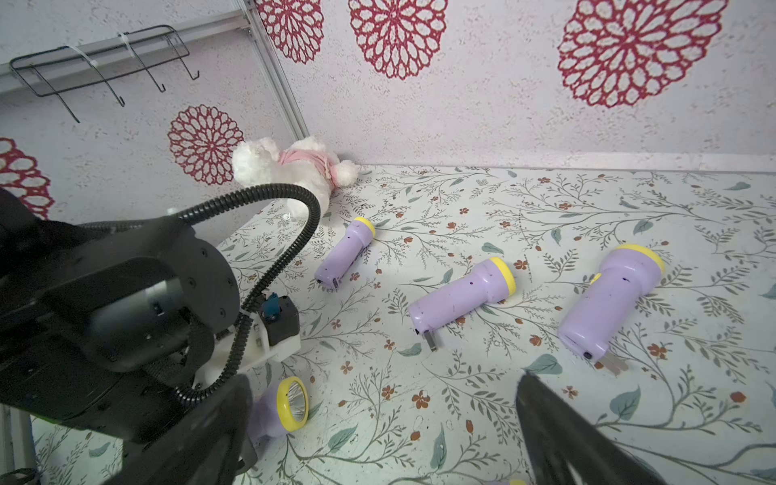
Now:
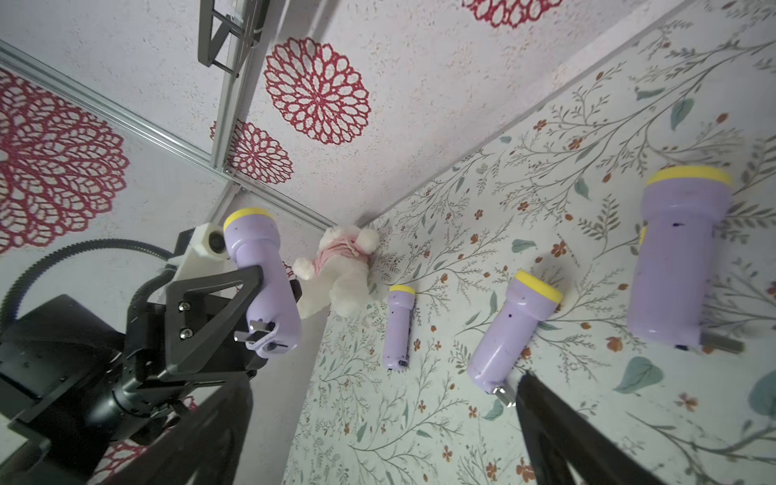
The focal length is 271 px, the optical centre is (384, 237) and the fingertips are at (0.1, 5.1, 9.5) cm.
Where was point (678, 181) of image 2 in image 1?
[640, 254]
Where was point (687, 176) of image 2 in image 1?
[646, 254]
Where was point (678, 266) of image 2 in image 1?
[613, 304]
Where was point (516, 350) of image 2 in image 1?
[459, 313]
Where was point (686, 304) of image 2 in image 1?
[607, 329]
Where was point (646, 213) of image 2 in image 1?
[606, 265]
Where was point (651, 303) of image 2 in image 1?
[588, 318]
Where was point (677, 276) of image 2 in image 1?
[610, 310]
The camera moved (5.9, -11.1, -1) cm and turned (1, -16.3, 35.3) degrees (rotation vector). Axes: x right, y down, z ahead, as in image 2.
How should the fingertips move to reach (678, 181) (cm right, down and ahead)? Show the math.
Same point in image 1: (640, 254)
Lens distortion: small
With the camera's turn undone = (640, 254) rotated by (-1, 16.3, -35.3) degrees = (780, 24)
Disparity in y = 24 - 181 = -157 px
Pixels from centre = 24 - 237 = -213 px
Depth = (focal length × move down - pixels from centre × move ahead) / disparity = (271 × (-11.1) - (-213) × (-1)) / (-157) = (-3008.1 - 213) / (-157) = -3221.1 / (-157) = 20.5 cm
Right of the camera ≈ 22.3 cm
Down from the camera ≈ -4.0 cm
Offset = (right, down, depth) - fingertips = (22.3, -4.0, 20.5) - (0.1, 5.1, 9.5) = (22.2, -9.1, 11.0) cm
Would the fingertips close on that exact spot? no
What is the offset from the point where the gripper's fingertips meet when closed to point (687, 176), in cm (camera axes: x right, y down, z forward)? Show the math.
Same point in image 1: (646, 254)
Lens distortion: small
With the camera's turn undone = (646, 254) rotated by (-1, 16.3, -35.3) degrees = (790, 18)
Disparity in y = 18 - 176 = -158 px
Pixels from centre = 18 - 237 = -219 px
Depth = (focal length × move down - pixels from centre × move ahead) / disparity = (271 × (-11.1) - (-219) × (-1)) / (-158) = (-3008.1 - 219) / (-158) = -3227.1 / (-158) = 20.4 cm
Right of the camera ≈ 22.8 cm
Down from the camera ≈ -4.3 cm
Offset = (right, down, depth) - fingertips = (22.8, -4.3, 20.4) - (0.1, 5.1, 9.5) = (22.7, -9.4, 10.9) cm
Would the fingertips close on that exact spot? no
